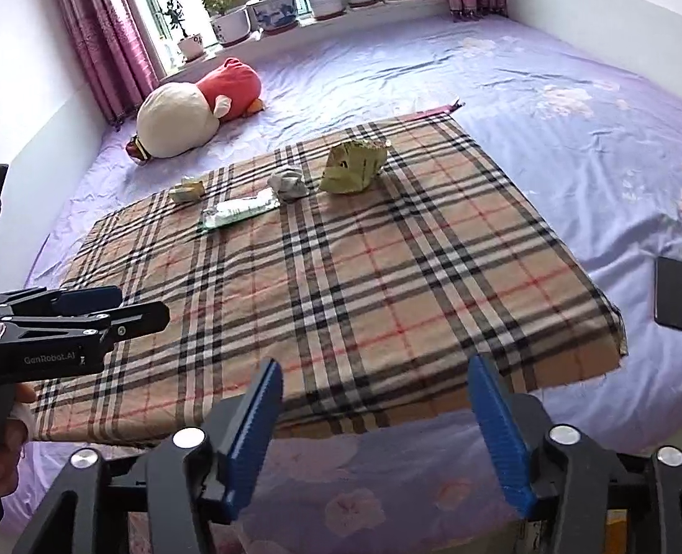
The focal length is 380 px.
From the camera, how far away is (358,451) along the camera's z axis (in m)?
0.44

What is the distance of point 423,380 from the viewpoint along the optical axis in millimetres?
224

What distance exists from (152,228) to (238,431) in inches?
17.27

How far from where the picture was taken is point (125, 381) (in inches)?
11.16

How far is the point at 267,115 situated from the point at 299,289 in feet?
3.68

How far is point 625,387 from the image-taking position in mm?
380

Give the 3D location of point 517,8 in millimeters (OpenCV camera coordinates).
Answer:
(818, -1304, 1363)

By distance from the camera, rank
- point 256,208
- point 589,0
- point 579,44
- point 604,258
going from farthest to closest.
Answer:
point 579,44 → point 589,0 → point 604,258 → point 256,208

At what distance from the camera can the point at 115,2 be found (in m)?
1.19

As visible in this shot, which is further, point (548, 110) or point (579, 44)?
point (579, 44)

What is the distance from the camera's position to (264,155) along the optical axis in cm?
50.8

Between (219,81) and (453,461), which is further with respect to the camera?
(219,81)

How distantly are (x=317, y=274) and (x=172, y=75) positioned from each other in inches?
73.87

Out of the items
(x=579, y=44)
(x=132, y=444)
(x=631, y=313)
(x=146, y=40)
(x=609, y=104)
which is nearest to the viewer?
(x=132, y=444)

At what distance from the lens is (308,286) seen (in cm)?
30.4

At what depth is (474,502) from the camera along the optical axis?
381 millimetres

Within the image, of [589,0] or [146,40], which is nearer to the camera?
[589,0]

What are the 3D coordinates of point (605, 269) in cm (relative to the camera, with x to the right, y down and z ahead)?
(42.8, -0.9, 51.5)

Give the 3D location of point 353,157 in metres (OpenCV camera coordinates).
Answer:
(0.010, -0.115, 0.355)

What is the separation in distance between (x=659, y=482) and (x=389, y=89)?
1303mm

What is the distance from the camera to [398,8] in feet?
5.09

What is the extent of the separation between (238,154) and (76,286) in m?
0.78

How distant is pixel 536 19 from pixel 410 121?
1.46m
